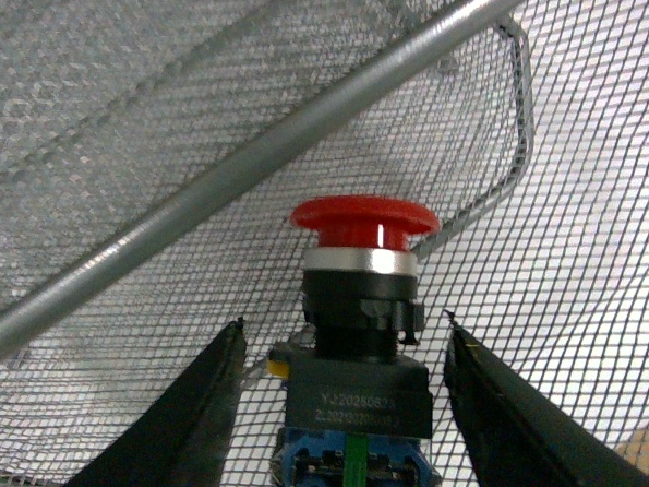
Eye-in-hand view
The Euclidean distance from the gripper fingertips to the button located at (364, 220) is 0.027 metres.
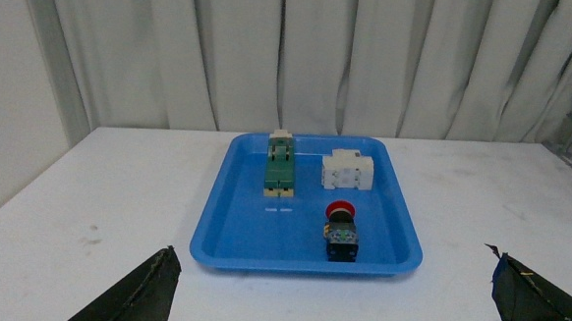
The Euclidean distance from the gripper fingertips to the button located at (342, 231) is 0.369 metres.
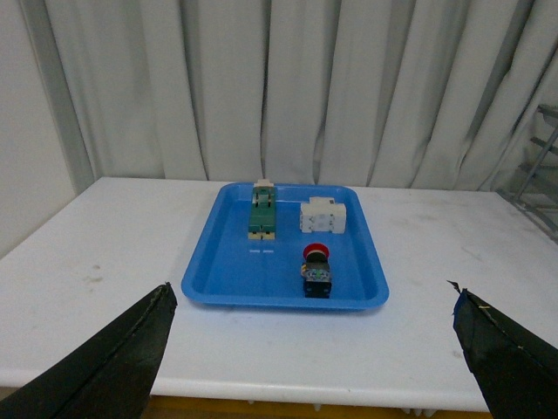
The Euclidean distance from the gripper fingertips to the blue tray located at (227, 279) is 0.403 metres.
